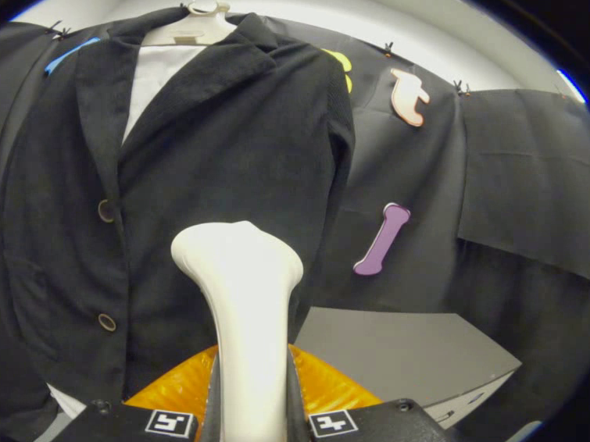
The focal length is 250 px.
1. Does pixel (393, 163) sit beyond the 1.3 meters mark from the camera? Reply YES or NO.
NO
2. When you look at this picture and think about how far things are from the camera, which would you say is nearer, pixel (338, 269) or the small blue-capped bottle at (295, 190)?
not in this picture
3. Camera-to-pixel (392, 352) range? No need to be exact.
about 0.36 meters
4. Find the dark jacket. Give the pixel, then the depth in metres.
(212, 188), 0.21 meters
